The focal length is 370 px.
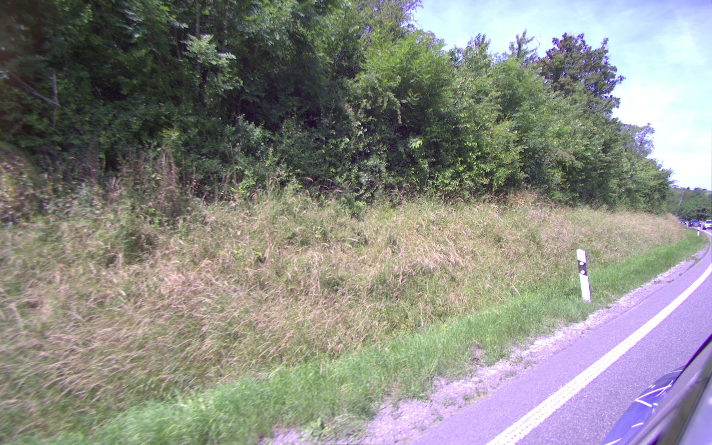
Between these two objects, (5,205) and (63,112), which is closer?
(5,205)

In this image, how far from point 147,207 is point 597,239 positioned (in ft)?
51.3

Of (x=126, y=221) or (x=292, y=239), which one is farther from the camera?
(x=292, y=239)

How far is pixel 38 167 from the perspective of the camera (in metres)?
5.31

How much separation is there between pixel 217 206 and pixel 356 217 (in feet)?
10.8

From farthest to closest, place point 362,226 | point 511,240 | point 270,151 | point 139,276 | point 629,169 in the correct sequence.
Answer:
point 629,169
point 511,240
point 270,151
point 362,226
point 139,276

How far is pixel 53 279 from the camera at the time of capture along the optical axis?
3.96m

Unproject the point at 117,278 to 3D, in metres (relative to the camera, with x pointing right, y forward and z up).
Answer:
(-2.54, 4.00, -0.63)

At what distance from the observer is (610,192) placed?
24.7 meters

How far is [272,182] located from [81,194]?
3.29m

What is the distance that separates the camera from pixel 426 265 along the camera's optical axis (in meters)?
6.77

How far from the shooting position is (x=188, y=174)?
21.5 feet

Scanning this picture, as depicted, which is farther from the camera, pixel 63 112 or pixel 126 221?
pixel 63 112

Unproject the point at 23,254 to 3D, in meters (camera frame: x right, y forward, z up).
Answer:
(-3.62, 4.06, -0.39)

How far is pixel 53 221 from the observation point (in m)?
4.67

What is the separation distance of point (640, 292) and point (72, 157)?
1069cm

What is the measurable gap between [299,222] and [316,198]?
1435 mm

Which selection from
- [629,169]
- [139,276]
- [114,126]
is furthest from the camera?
[629,169]

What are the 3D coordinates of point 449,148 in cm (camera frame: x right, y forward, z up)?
(309, 1160, 212)

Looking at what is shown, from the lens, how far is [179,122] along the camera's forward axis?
6.45m

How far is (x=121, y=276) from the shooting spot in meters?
4.28

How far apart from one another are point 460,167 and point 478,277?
16.5ft

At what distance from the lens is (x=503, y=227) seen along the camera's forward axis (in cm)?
1026
